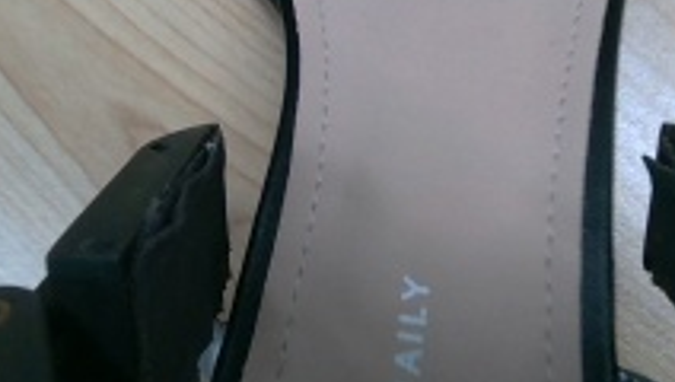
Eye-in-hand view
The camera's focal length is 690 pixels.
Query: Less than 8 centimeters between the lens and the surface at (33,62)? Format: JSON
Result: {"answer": false}
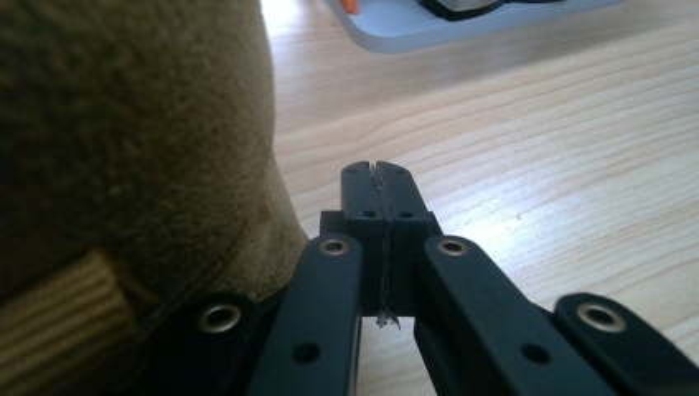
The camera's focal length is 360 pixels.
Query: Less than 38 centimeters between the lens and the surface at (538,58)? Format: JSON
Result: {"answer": true}
